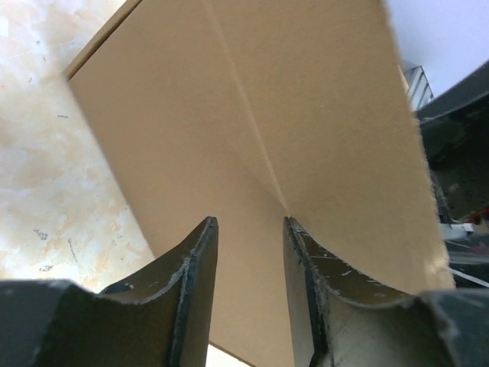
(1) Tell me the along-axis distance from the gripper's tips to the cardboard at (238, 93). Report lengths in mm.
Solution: 34 mm.
